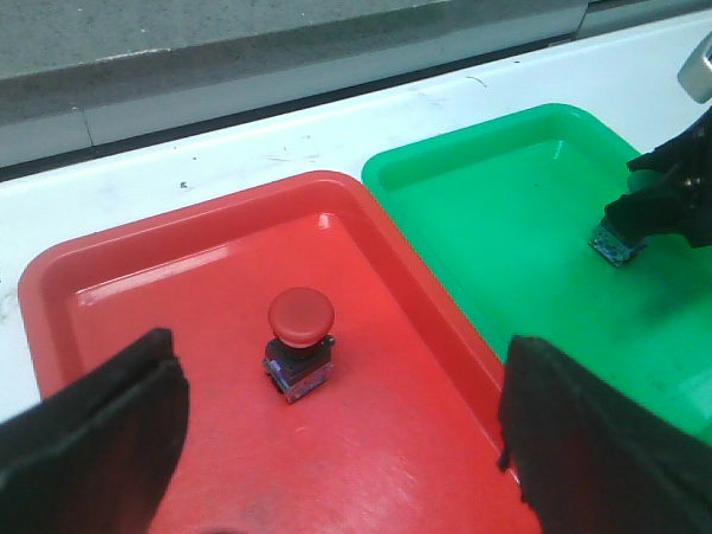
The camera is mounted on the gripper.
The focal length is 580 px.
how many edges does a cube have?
12 edges
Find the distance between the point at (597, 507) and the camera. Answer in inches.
3.3 inches
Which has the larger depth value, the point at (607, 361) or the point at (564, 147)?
the point at (564, 147)
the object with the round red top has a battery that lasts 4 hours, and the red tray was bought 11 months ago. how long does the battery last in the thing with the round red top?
4 hours
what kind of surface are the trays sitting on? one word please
table
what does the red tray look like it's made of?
probably plastic
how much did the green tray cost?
i can't tell the price of the green tray from a photo.
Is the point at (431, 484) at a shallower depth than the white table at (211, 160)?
yes
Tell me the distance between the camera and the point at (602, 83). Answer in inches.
26.4 inches
